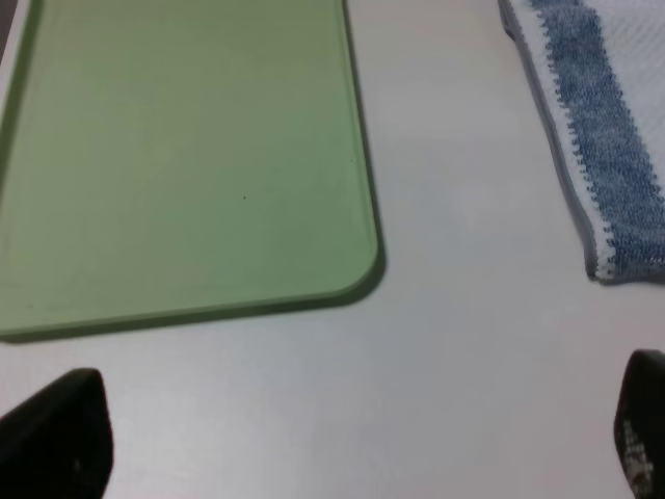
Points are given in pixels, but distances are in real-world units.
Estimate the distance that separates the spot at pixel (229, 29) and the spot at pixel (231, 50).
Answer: 2.7 centimetres
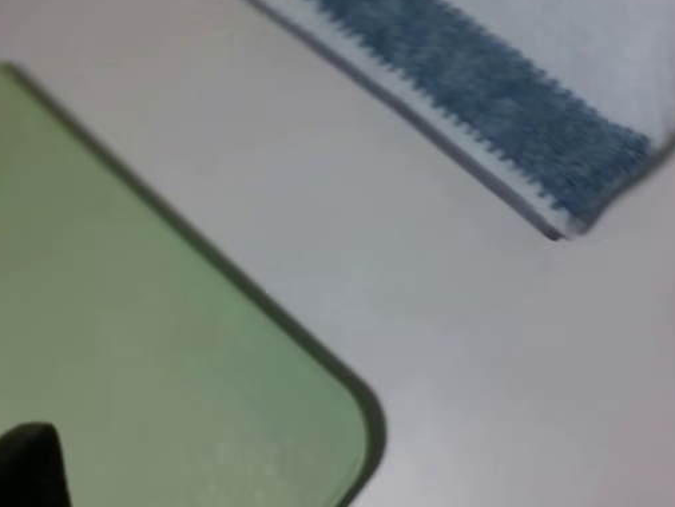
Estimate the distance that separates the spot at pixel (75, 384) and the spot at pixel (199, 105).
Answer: 19.3 centimetres
